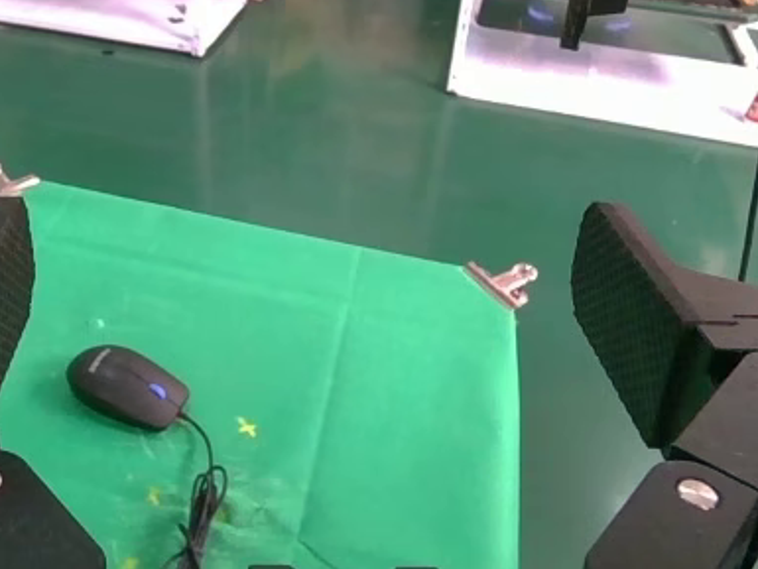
Suppose two grippers wait at opposite side edges of the image. Which one, left or right, has the longer reach to the mouse?
Right
Starting at the middle of the photo, does the path to the mouse head away from or towards the left border?
Towards
